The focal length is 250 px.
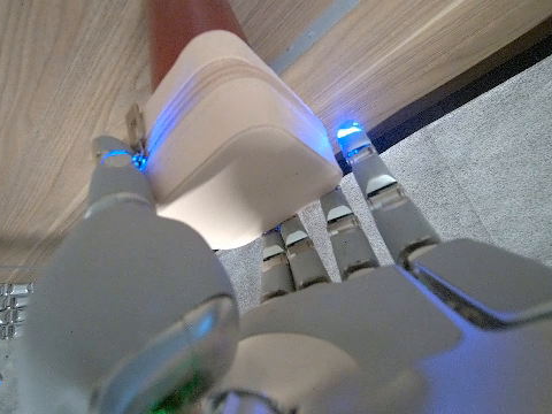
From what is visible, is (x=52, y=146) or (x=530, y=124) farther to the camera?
(x=530, y=124)

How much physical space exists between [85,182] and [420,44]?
47.0 centimetres

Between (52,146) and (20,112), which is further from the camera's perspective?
(52,146)

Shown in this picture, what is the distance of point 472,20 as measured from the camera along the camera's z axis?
0.326 metres

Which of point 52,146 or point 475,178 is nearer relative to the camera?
point 52,146

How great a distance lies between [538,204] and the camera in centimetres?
32.1

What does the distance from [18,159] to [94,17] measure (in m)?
0.203

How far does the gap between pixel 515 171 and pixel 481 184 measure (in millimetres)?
33

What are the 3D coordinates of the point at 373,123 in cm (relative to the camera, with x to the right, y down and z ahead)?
(15.6, -12.4, 44.6)

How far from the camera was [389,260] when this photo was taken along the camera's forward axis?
385 mm

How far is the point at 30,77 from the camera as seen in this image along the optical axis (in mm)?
212

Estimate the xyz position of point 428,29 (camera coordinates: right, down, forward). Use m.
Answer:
(0.168, -0.182, 0.316)

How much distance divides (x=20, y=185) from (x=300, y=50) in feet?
1.293

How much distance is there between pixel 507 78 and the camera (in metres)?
0.362

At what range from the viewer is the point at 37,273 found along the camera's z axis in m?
0.562

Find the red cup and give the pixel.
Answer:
(188,23)

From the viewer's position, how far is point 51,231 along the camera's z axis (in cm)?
42.6

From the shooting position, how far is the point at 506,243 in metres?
0.327
